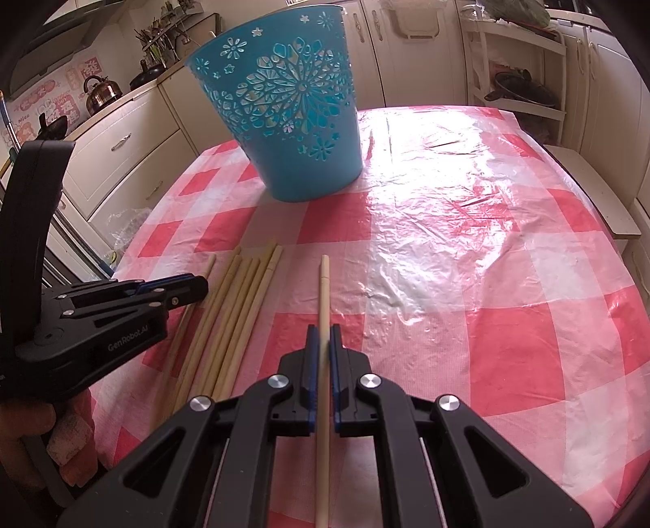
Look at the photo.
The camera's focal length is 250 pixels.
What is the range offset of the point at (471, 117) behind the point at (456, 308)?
12.8 cm
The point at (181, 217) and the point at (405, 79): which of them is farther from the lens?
the point at (405, 79)
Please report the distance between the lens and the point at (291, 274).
16.7 cm
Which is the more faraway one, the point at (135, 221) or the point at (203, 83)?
the point at (135, 221)
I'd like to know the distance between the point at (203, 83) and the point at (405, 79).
98.5 cm
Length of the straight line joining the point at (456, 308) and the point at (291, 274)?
10.6 cm
